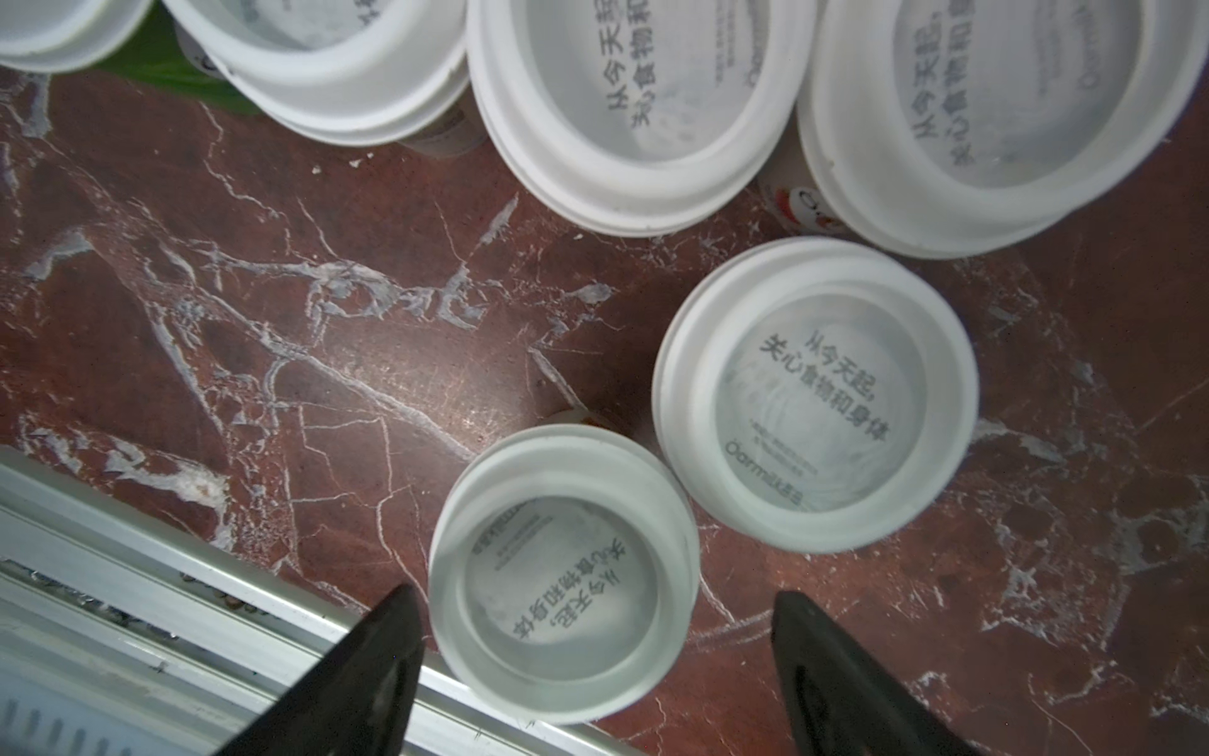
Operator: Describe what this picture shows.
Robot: Seen from above, several white-rimmed containers with Chinese text on their lids stand on a reddish-brown marble-patterned surface, with two dark gripper fingers at the bottom and a pale metal track in the lower left corner.
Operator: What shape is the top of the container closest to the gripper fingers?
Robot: Round
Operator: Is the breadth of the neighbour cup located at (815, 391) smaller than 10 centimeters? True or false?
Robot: true
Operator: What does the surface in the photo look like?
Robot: Reddish-brown marble with pale veins
